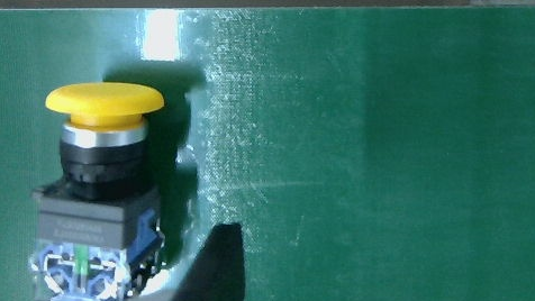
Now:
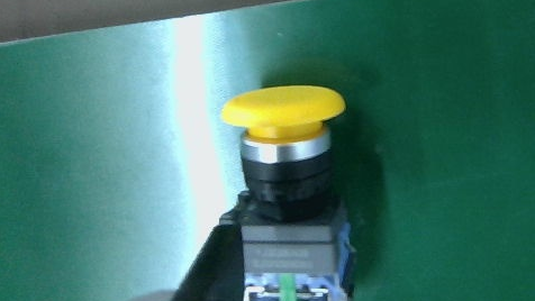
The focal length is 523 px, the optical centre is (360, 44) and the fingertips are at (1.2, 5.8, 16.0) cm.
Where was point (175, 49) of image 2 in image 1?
[146, 38]
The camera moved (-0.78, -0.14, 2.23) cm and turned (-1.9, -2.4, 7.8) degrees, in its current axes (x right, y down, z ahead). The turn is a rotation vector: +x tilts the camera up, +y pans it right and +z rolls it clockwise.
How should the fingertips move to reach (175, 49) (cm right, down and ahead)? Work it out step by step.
Match in image 1: (146, 38)
Lens distortion: small
Without the rotation = (146, 38) rotated by (1.9, 2.4, -7.8) degrees = (171, 48)
Parallax in x = 171 - 175 = -4 px, too small to triangulate
Estimated depth ~ 19.3 cm
Right of the camera = (x - centre x) * depth / focal length = (175 - 360) * 19.3 / 523 = -6.8 cm
Down from the camera = (y - centre y) * depth / focal length = (49 - 44) * 19.3 / 523 = 0.2 cm
Offset = (right, down, depth) - fingertips = (-6.8, 0.2, 19.3) - (1.2, 5.8, 16.0) = (-8.0, -5.6, 3.3) cm
Between the fingers? no
